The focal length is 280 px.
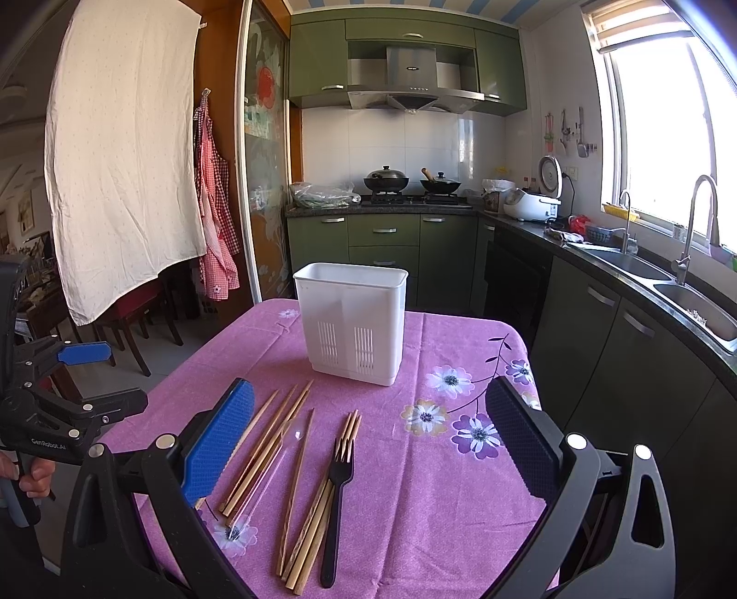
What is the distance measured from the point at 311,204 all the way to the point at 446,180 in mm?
955

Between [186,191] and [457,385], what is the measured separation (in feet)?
4.415

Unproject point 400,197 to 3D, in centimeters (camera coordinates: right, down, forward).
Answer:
(24.2, -75.9, 191.9)

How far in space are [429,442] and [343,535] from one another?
0.150 m

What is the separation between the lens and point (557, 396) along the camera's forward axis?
881mm

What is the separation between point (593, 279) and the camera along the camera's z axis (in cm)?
68.1

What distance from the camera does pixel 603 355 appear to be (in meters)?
0.630

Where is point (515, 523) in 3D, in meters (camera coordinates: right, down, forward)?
(0.148, 0.217, 0.187)

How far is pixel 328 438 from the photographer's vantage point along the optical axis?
31.3 cm

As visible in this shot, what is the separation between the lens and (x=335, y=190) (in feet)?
5.837

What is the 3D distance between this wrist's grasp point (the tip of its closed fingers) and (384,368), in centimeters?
25.8

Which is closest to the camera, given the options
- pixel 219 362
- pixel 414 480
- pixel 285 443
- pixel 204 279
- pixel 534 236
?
pixel 414 480

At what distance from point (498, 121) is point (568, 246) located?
1723mm

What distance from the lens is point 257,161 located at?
4.312 feet

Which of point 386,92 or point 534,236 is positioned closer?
point 534,236

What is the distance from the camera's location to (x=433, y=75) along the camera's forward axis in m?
1.496

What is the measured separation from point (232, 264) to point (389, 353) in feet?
3.788

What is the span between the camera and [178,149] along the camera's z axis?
0.978 m

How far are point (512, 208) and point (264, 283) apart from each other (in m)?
1.440

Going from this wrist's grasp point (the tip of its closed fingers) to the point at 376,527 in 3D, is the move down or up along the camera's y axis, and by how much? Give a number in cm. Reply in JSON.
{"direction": "down", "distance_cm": 17.6}

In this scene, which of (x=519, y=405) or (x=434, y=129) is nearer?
(x=519, y=405)

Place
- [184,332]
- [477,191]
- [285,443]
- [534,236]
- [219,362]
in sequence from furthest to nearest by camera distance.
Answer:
[477,191] > [184,332] > [534,236] > [219,362] > [285,443]

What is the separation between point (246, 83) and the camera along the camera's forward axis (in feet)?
3.319

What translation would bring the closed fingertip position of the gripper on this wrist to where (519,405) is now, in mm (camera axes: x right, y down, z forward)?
(53, -1, -45)

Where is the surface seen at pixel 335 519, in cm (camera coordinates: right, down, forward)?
(-2.9, 20.4, 21.1)

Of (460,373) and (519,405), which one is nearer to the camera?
(519,405)

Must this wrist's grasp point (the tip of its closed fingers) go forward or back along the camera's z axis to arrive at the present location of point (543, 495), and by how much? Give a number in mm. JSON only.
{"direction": "back", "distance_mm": 72}
